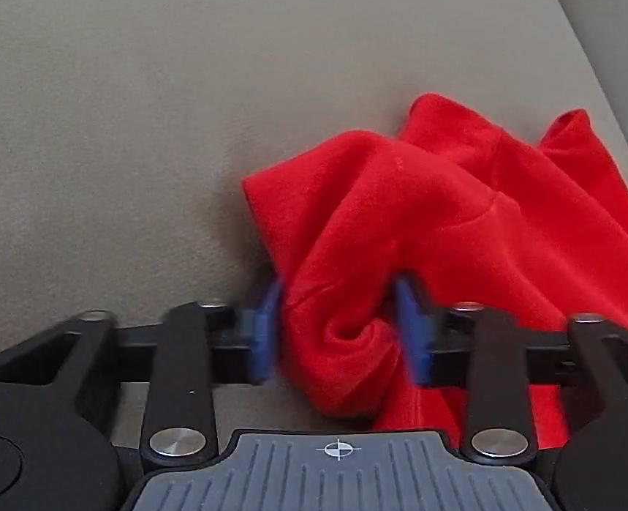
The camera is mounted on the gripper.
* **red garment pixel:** (449, 211)
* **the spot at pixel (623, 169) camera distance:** 36.4 cm
